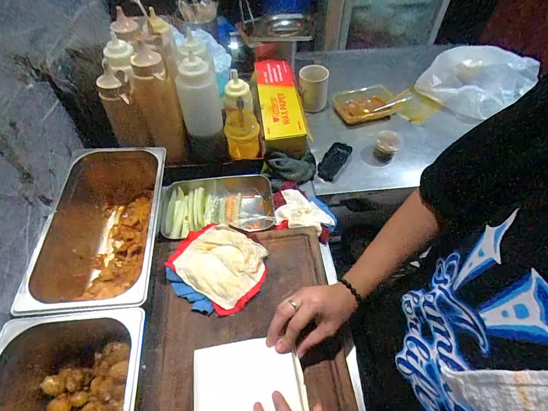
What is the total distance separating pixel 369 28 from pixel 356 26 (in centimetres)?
7.9

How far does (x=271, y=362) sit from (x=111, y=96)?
21.28 inches

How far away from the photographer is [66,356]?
46.5 cm

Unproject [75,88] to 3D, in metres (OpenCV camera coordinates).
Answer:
(-0.371, -0.220, 0.594)

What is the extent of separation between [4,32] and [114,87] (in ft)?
0.522

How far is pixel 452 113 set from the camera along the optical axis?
88.5 centimetres

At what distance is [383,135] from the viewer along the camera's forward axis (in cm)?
77.9

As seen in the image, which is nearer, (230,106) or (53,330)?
(53,330)

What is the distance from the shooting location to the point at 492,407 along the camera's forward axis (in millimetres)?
187

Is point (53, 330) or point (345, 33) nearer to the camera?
point (53, 330)

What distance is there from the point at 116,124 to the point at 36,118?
0.510 feet

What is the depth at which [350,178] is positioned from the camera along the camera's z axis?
2.462 feet

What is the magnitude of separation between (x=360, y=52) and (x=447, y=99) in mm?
431

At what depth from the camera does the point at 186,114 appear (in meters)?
0.643

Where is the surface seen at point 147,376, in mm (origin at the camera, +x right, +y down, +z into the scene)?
(-191, 258, 477)

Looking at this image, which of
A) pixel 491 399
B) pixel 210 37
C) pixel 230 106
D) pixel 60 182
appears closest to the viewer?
pixel 491 399

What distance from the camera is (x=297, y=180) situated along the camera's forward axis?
0.733 metres

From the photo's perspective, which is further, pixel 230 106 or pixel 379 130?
pixel 379 130

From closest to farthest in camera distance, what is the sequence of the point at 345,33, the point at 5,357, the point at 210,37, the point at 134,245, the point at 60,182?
the point at 5,357 → the point at 60,182 → the point at 134,245 → the point at 210,37 → the point at 345,33

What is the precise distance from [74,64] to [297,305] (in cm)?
58.7

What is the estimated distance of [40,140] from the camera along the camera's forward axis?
511mm

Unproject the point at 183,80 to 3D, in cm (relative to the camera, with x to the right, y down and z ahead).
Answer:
(-16.4, -22.7, 57.5)

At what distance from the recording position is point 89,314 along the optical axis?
0.419 meters
